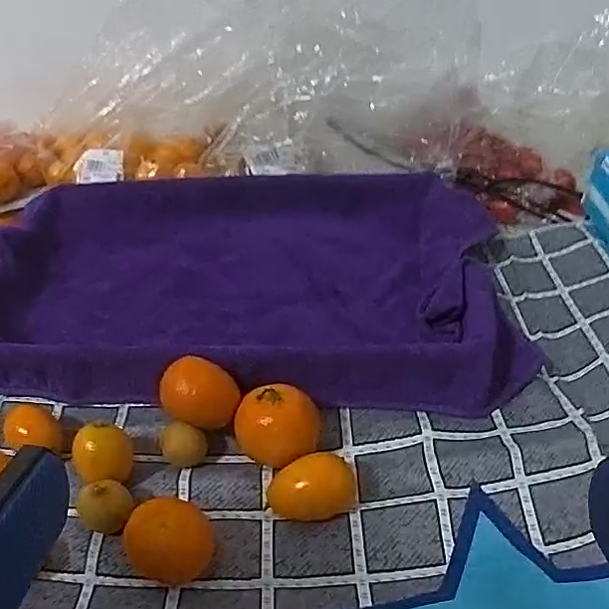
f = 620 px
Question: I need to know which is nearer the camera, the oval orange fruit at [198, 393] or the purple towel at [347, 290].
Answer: oval orange fruit

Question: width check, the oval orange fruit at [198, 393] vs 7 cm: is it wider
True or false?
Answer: false

